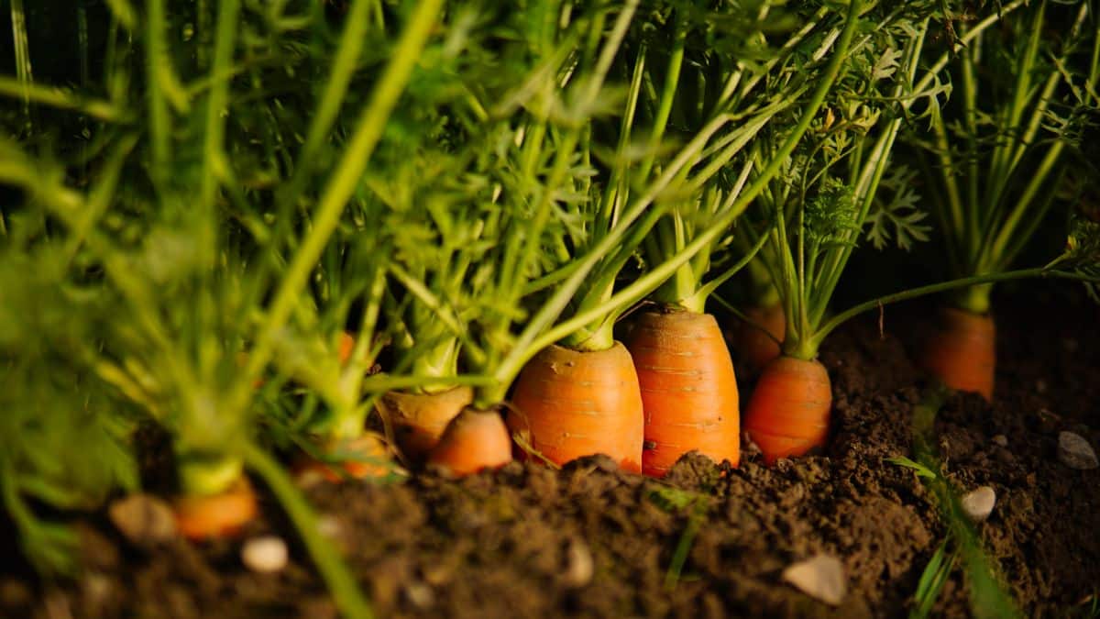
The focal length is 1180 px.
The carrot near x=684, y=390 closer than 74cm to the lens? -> Yes
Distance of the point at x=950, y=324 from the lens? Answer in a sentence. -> The point at x=950, y=324 lies at roughly 56.9cm from the camera.
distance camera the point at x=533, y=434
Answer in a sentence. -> In this image, the depth of the point at x=533, y=434 is roughly 43.0cm.
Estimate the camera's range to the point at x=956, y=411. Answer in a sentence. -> The distance from the camera to the point at x=956, y=411 is 50.7cm.
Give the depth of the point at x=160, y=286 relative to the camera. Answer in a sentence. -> From the lens, the point at x=160, y=286 is about 31.2cm away.
